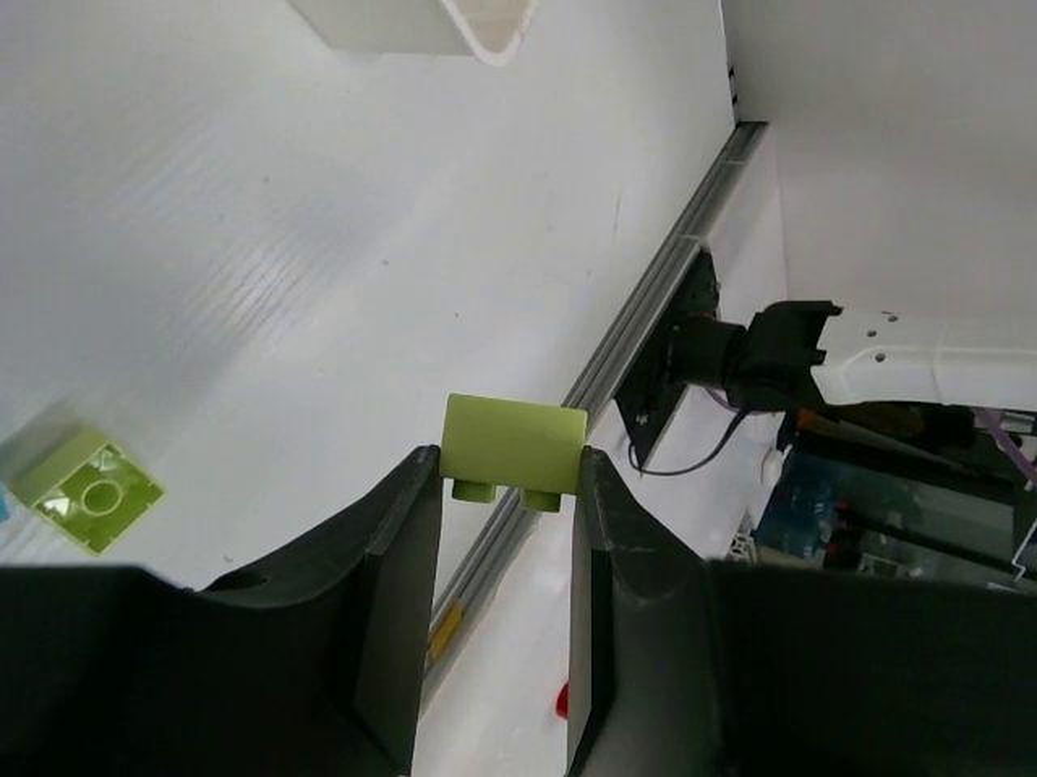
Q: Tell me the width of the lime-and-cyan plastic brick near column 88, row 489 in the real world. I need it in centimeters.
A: 4 centimeters
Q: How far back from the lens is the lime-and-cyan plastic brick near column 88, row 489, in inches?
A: 9 inches
